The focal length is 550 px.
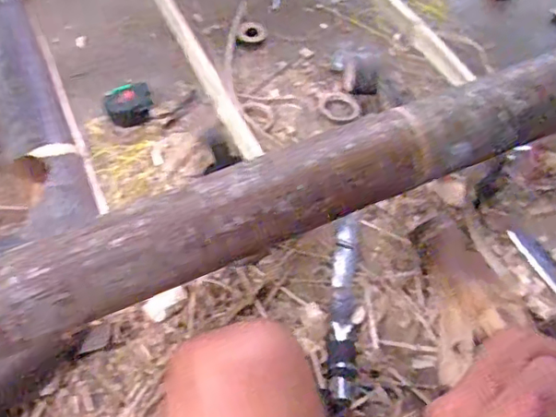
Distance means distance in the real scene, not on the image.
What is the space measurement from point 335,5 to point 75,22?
0.52m

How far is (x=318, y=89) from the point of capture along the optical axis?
102.9 cm

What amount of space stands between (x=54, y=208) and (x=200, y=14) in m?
0.85

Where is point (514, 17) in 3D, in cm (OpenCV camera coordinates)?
(50.1, -40.6, 117.3)

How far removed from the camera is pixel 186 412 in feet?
1.25

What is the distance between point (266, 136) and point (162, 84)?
9.37 inches

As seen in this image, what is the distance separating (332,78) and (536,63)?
1.514 feet

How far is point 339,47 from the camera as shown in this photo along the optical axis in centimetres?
109.2

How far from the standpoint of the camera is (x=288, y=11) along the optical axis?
116.0 cm

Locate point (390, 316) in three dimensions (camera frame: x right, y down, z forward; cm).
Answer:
(15.6, 15.0, 76.0)

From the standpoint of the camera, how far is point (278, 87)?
1031 millimetres

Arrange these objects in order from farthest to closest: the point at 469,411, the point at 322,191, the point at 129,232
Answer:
the point at 322,191 → the point at 129,232 → the point at 469,411

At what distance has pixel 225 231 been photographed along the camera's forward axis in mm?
424

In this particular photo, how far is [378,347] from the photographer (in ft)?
2.43

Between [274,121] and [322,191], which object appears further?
[274,121]

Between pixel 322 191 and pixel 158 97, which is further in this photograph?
pixel 158 97

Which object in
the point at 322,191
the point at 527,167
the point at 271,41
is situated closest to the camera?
the point at 322,191

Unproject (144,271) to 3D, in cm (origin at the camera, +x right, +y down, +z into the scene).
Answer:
(-10.1, 4.8, 41.3)

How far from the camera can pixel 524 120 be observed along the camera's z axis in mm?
1171

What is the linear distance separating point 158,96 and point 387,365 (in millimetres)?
615

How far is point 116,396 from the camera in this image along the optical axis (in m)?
0.71

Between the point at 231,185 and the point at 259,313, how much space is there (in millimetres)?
362

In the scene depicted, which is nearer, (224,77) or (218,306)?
(218,306)
